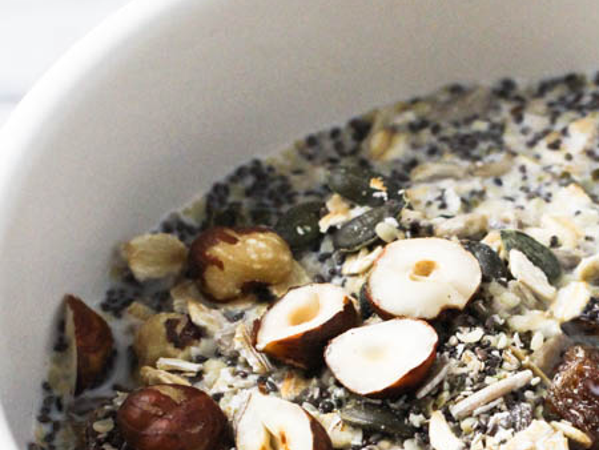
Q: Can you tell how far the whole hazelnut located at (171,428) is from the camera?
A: 339 millimeters
